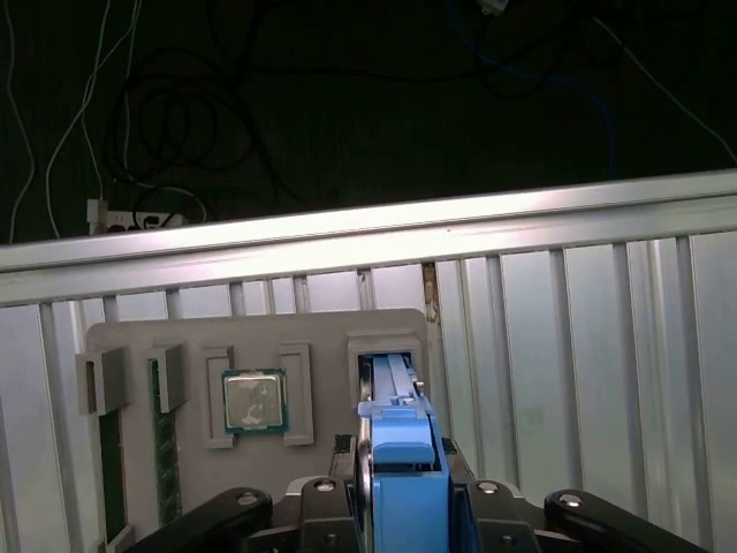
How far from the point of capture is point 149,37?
110.0cm

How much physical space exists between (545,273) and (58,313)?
0.999 feet

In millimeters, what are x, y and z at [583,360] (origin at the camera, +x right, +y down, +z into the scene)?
(135, 49, 284)

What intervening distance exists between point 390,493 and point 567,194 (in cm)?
22.5

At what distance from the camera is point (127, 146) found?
1.111 m

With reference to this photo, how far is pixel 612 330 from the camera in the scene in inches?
11.18

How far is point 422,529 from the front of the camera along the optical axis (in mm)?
122

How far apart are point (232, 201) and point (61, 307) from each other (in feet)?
2.852

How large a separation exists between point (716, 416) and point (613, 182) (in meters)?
0.162

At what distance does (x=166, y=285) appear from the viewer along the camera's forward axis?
11.07 inches

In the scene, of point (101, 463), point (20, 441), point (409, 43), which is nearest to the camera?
point (101, 463)

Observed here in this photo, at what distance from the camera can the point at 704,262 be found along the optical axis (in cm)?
28.3

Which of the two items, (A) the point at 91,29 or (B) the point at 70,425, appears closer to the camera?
(B) the point at 70,425

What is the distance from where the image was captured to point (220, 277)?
0.923ft

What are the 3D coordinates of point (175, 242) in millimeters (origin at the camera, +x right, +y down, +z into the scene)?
(-119, -25, 280)

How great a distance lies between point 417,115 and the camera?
1103mm
